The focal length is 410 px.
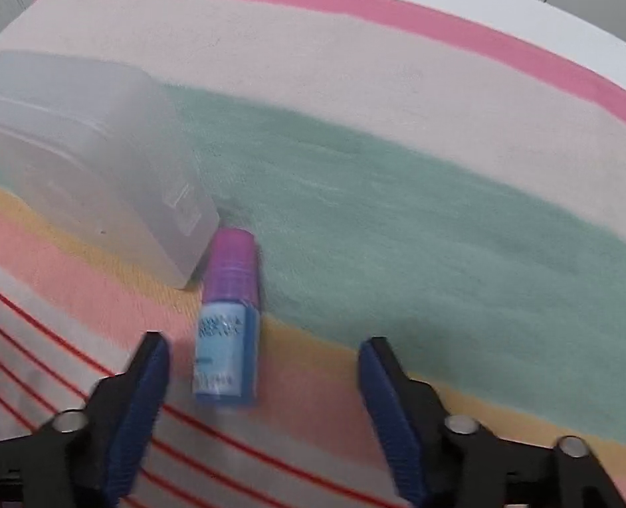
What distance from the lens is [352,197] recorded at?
0.15 m

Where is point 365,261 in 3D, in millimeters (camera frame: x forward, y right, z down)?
(143, 18, 3)

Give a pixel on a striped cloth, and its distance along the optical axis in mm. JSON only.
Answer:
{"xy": [458, 230], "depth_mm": 148}

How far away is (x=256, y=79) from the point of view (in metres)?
0.18

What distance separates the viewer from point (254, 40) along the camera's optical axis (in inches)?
7.56

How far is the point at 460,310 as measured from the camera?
0.446ft

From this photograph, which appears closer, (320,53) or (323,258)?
(323,258)

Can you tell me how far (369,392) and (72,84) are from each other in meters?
0.11

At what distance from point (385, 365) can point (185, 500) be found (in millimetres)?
78

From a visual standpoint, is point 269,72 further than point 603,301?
Yes

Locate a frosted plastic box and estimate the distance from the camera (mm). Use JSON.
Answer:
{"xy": [100, 159], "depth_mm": 72}

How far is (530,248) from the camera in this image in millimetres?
145

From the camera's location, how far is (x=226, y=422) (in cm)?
12.2

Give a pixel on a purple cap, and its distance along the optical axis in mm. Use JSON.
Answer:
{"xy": [233, 264], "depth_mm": 128}

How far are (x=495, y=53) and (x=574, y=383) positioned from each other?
0.17 metres

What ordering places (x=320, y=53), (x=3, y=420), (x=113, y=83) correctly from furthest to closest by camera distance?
(x=320, y=53) → (x=3, y=420) → (x=113, y=83)

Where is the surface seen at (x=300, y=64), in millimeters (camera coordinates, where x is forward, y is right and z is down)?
(183, -4, -92)

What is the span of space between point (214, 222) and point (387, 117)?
9.0 centimetres

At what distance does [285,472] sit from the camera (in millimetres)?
115

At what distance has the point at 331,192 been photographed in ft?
0.51
